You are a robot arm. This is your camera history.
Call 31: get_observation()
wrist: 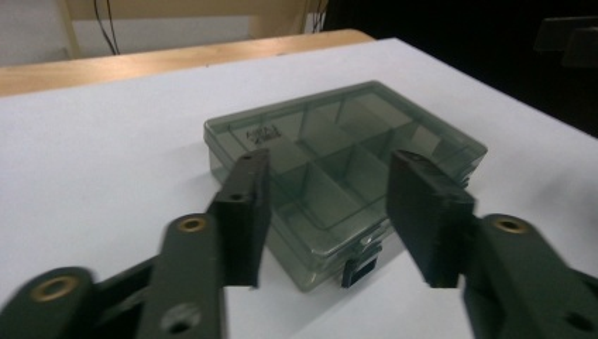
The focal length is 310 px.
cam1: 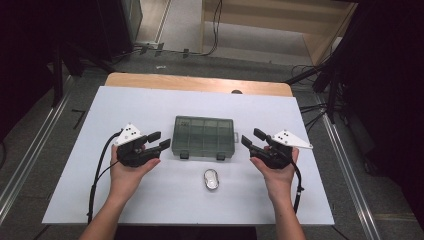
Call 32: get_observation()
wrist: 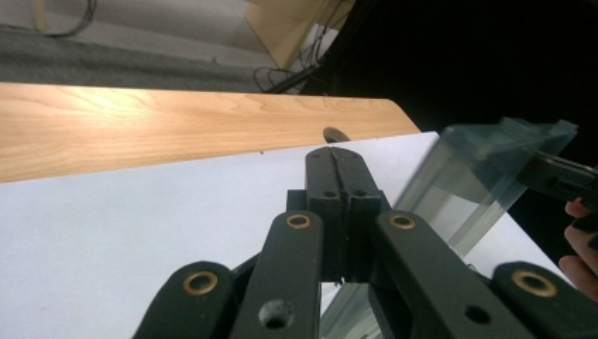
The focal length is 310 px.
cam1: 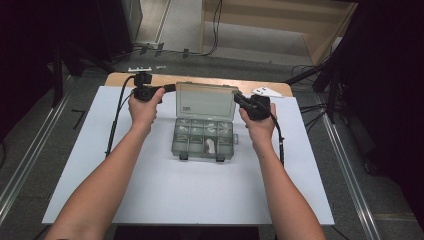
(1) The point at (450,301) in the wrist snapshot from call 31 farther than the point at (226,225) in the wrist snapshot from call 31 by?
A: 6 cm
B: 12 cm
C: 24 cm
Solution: B
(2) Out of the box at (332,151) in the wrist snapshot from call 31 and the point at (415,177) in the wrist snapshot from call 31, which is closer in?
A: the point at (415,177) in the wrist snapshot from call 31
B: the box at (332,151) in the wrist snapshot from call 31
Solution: A
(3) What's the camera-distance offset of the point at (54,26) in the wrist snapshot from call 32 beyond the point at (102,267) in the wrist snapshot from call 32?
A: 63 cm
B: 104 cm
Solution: B
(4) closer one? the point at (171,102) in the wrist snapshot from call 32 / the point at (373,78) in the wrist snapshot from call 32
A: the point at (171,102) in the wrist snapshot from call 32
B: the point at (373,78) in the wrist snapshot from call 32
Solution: A
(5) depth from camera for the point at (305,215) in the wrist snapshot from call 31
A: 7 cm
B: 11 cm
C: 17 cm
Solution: C
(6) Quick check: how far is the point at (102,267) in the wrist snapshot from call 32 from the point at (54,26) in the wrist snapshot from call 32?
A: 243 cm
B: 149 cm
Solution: B
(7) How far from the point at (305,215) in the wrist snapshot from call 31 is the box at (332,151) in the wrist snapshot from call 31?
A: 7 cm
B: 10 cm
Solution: A
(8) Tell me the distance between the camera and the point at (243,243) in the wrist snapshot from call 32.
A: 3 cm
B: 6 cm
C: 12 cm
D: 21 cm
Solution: D
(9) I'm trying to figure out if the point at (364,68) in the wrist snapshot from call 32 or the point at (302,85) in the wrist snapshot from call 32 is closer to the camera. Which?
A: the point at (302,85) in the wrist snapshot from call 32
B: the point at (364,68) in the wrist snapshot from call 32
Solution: B
